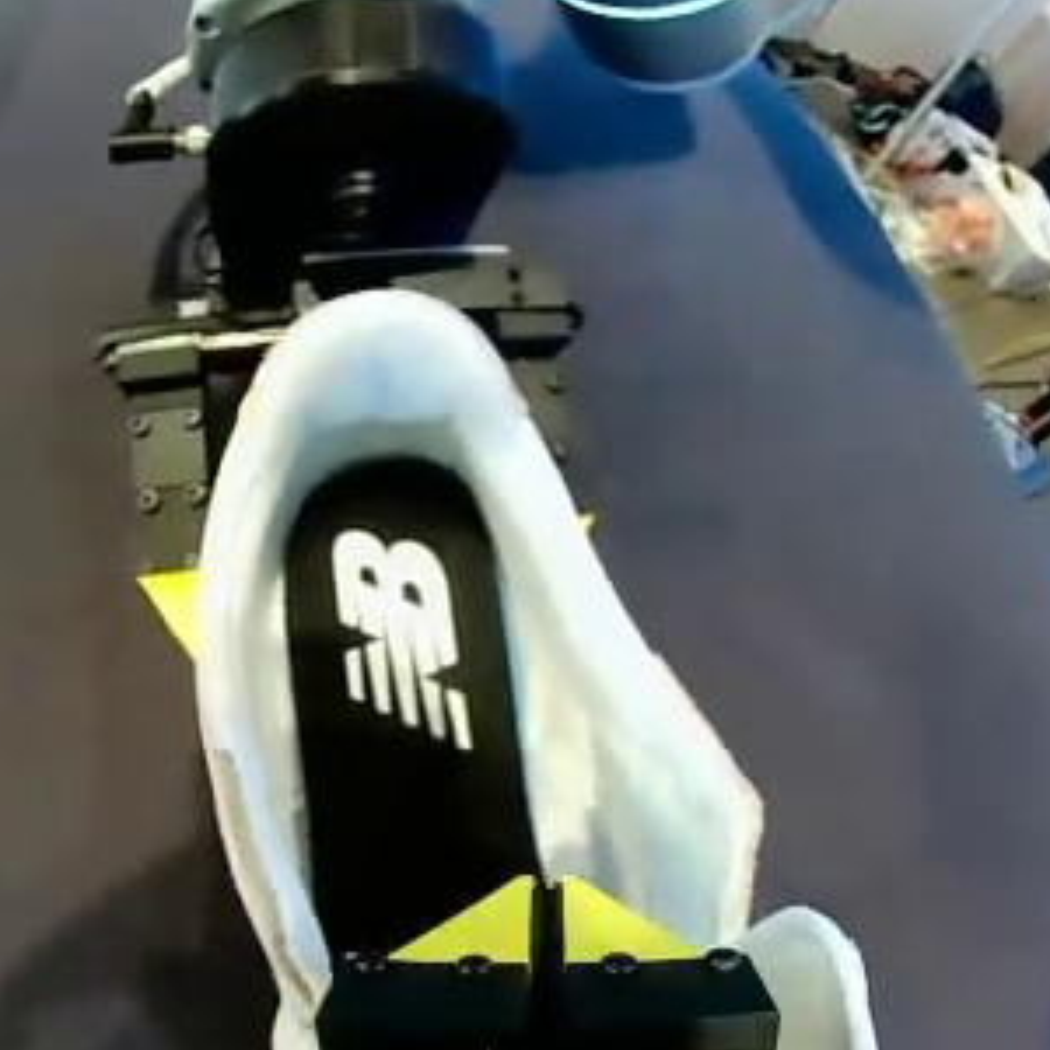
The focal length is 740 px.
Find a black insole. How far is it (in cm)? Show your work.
Pixel: (421, 824)
Edge pixels: (299, 718), (510, 688)
Apparent size = sqrt((510 - 299)^2 + (718 - 688)^2) = 213 px
True size ≈ 5.4 cm
Distance = focal length * true size / apparent size = 740 * 5.4 / 213 = 18.8 cm
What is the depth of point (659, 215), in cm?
32.3
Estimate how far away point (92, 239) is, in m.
0.24
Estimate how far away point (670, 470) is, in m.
0.27
